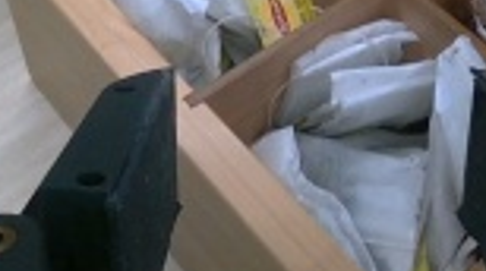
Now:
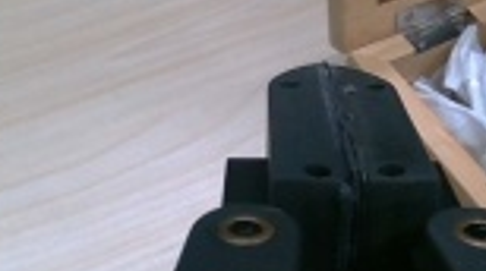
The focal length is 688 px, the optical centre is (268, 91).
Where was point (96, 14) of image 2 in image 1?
out of view
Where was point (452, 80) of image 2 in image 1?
out of view
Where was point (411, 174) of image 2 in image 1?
on the gripper
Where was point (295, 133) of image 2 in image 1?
on the gripper
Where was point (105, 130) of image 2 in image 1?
out of view
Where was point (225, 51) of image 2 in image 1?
out of view
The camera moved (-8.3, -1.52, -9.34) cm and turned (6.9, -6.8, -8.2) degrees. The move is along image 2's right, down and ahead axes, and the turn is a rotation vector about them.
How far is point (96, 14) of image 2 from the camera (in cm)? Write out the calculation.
In image 1: out of view, so can't triangulate
Depth by eye ≈ 39.9 cm
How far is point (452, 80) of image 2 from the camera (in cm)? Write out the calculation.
In image 1: out of view, so can't triangulate
Depth by eye ≈ 29.0 cm
